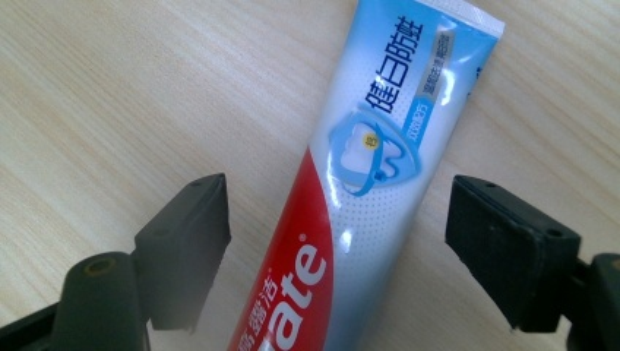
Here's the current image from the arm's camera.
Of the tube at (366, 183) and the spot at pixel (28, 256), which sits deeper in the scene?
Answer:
The spot at pixel (28, 256)
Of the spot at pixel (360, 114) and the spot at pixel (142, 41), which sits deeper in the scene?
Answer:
The spot at pixel (142, 41)
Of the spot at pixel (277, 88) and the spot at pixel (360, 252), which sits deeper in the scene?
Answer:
The spot at pixel (277, 88)
